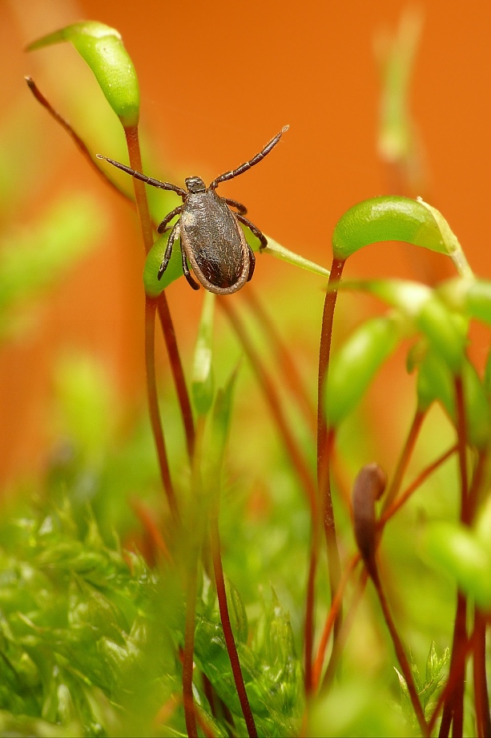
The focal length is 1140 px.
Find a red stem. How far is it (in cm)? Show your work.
Position in the image: (327, 437)
Edges: (333, 261), (336, 630)
Size in the image = sqrt((336 - 333)^2 + (630 - 261)^2) = 369 px
Real size ≈ 1.1 cm
Depth = focal length * real size / size in the image = 1140 * 1.1 / 369 = 3.4 cm
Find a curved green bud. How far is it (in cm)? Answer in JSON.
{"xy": [396, 229], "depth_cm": 3.0}
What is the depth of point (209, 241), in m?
0.038
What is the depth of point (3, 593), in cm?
3.9
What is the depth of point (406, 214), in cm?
3.0
